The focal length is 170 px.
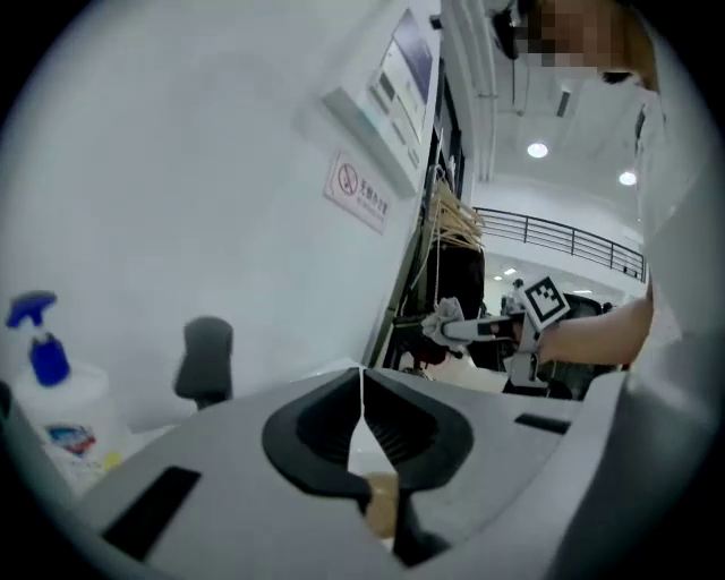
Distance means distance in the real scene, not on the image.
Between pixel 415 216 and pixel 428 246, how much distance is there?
0.122 metres

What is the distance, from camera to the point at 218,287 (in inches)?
7.27

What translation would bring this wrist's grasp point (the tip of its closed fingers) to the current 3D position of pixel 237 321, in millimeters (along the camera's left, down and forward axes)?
(187, -5, 104)

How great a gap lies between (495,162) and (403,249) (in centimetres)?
682.2

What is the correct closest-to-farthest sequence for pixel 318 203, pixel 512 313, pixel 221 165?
1. pixel 221 165
2. pixel 512 313
3. pixel 318 203

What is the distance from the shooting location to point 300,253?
28.6 centimetres

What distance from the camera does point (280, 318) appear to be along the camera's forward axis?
27.6cm

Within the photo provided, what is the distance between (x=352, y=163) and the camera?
1.082 feet

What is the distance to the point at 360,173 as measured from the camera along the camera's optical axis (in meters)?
0.358

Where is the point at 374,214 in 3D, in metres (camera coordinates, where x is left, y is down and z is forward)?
(-0.036, -0.201, 0.446)

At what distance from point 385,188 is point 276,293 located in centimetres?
42.0

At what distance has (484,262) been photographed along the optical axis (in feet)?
3.349

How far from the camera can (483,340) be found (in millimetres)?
210

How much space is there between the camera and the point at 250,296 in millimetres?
226

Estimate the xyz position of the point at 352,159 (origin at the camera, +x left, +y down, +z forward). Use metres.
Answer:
(0.018, -0.285, 0.325)

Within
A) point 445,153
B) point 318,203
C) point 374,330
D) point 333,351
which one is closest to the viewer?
point 318,203

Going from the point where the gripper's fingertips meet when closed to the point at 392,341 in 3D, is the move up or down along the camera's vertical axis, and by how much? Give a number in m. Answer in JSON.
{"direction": "down", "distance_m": 0.140}

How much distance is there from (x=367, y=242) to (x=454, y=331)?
0.309m

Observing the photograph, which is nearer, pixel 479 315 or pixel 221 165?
pixel 221 165

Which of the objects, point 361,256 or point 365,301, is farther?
point 365,301

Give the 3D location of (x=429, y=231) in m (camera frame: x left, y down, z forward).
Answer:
(-0.248, -0.203, 0.574)

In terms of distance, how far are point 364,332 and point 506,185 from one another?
24.386 feet

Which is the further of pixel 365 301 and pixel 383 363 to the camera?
pixel 383 363

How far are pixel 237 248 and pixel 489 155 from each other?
697.4 cm

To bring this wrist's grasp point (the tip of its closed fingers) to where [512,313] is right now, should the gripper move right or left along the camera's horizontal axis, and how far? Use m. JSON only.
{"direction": "right", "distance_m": 0.216}

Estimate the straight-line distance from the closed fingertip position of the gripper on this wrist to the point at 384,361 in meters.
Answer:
0.558

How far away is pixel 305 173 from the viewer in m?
0.249
